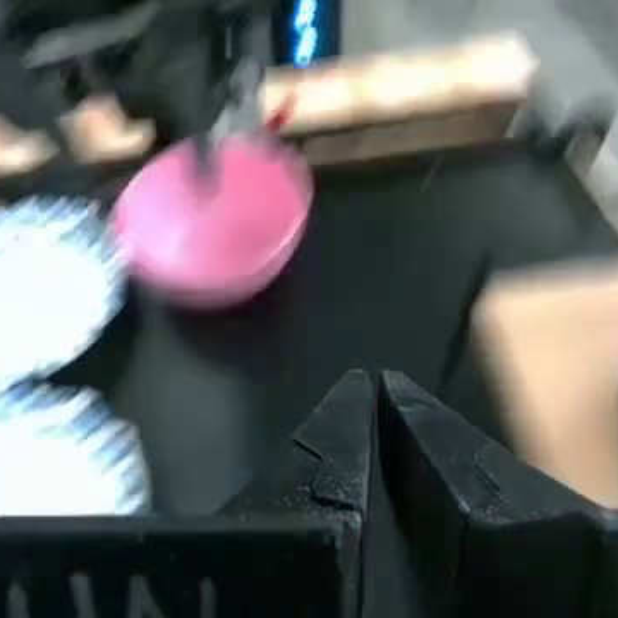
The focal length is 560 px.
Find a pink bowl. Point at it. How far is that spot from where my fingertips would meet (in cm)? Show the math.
Where the fingertips would meet: pixel (386, 401), depth ≈ 10.9 cm
Pink bowl: pixel (210, 234), depth ≈ 49.3 cm
Forward = object depth - fingertip depth = 49.3 - 10.9 = 38.4 cm
Right of the fingertips ≈ -11.8 cm
Down from the fingertips ≈ -8.2 cm
Total distance = √(forward² + right² + down²) = √(38.4² + (-11.8)² + (-8.2)²) = 41.0 cm
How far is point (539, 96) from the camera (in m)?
0.585
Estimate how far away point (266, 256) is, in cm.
42.3
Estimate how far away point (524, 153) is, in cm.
55.7
